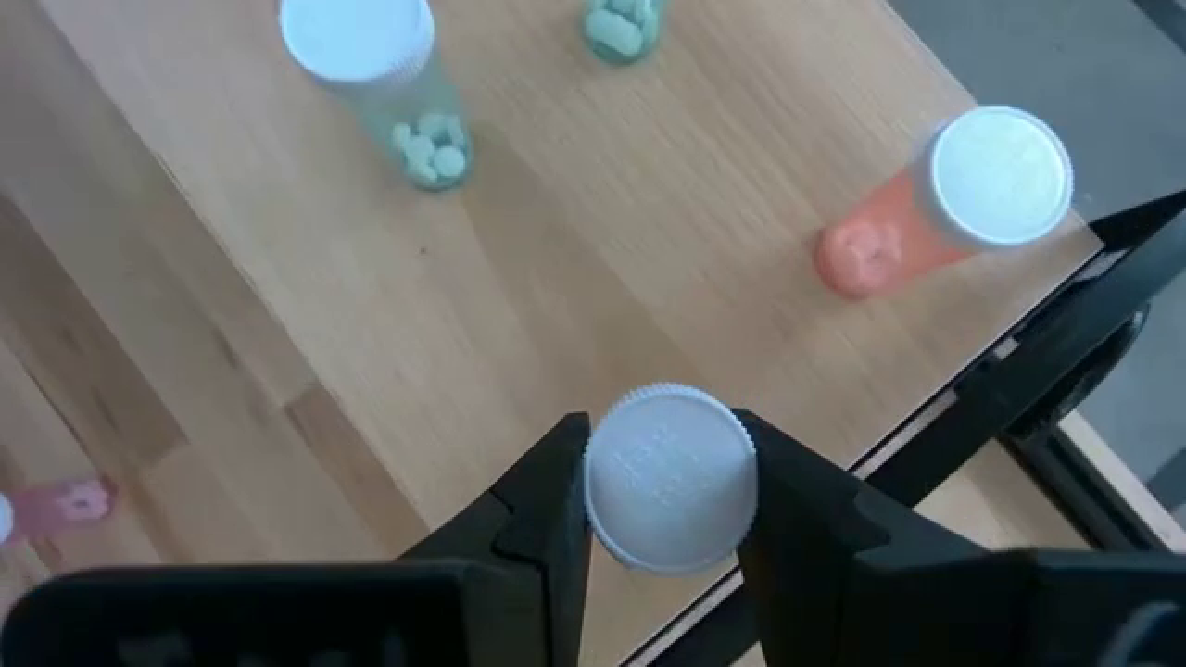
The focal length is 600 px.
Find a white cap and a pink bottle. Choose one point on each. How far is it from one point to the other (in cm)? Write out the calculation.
White cap: at (669, 453), depth ≈ 8.5 cm
Pink bottle: at (47, 508), depth ≈ 29.1 cm
Gap across the image ≈ 29.1 cm
Depth gap = 29.1 - 8.5 = 20.6 cm
Total distance = √(gap across the image² + depth gap²) = √(29.1² + 20.6²) = 35.7 cm
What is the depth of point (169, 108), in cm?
16.9
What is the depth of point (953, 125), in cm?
10.8
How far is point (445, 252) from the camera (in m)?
0.166
